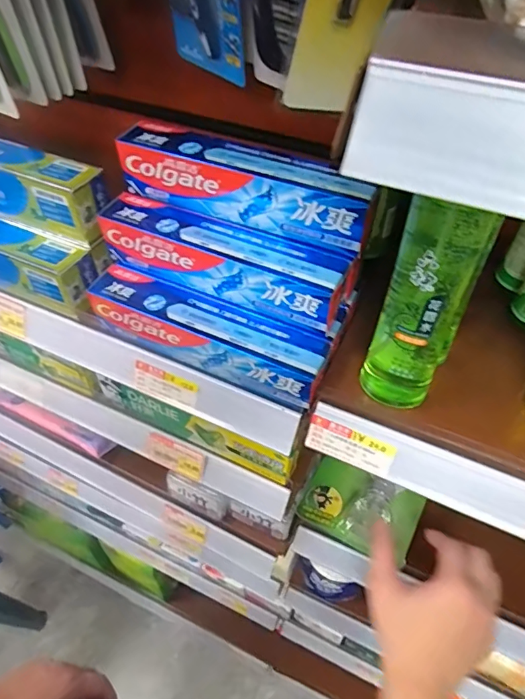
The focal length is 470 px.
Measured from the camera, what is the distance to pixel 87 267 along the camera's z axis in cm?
42.4

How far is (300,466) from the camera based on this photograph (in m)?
0.50

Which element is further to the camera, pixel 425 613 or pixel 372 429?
pixel 425 613

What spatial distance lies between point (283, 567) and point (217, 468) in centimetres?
28.2

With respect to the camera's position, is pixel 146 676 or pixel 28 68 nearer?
pixel 28 68

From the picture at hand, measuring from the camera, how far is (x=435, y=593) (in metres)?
0.39

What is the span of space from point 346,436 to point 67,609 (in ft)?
5.19

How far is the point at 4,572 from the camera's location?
1574 mm

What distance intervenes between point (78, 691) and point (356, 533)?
0.35 metres

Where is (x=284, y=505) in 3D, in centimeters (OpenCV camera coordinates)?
(2.3, 16.5, 50.0)

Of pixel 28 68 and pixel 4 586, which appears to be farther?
pixel 4 586

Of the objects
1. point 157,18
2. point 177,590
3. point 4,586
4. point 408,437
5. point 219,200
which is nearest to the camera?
point 408,437

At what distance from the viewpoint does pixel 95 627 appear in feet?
5.00

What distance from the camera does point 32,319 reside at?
0.45 meters

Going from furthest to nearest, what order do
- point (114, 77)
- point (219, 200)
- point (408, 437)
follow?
point (114, 77) > point (219, 200) > point (408, 437)

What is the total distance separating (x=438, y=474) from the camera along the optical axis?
0.34m

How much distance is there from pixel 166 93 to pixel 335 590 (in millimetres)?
737

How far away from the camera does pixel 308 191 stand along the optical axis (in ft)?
1.08

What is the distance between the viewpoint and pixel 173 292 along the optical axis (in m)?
0.40

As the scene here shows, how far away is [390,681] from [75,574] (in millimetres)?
1591

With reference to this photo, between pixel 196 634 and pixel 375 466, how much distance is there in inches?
57.17

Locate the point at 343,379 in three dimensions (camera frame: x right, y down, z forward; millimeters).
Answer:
(61, 23, 357)

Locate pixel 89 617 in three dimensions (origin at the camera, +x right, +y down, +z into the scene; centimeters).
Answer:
(-56.1, 87.1, 153.7)
